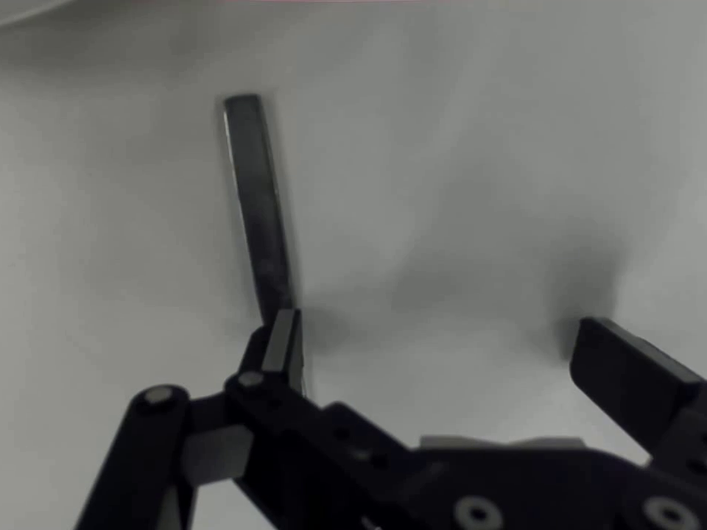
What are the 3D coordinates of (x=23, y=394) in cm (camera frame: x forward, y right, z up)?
(17.3, -11.6, -4.6)

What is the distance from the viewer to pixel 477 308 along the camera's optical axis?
0.500 ft

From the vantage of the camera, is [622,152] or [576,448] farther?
[622,152]

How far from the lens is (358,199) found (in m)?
0.14

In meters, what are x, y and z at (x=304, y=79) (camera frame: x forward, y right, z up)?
(0.130, -0.013, 0.048)

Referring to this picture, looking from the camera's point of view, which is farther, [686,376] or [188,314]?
[188,314]

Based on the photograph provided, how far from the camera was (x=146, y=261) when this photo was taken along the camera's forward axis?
5.97 inches

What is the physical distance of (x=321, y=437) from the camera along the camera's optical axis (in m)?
0.09

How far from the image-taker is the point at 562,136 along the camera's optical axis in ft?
0.44

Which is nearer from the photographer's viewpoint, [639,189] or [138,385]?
[639,189]

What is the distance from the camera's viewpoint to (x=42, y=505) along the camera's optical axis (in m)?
0.20

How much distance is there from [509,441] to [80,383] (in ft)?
0.48

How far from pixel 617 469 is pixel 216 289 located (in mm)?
113

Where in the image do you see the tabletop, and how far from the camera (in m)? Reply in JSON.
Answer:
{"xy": [57, 258], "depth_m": 0.153}

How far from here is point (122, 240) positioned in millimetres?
149

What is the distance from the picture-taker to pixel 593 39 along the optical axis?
0.407ft

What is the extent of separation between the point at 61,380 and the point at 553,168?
0.559 feet

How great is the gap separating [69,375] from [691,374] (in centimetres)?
18.2
